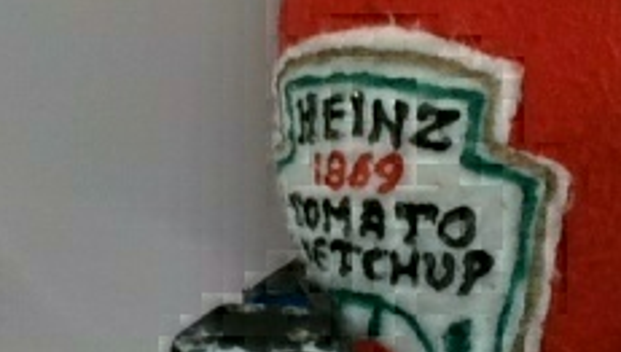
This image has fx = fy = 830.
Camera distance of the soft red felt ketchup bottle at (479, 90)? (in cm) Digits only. 13.8
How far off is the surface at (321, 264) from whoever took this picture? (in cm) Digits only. 14.5
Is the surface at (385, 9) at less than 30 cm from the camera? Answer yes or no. Yes.
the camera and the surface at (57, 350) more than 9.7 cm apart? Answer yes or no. Yes.
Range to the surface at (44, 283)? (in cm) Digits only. 18.2
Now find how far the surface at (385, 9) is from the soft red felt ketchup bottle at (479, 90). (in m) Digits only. 0.021
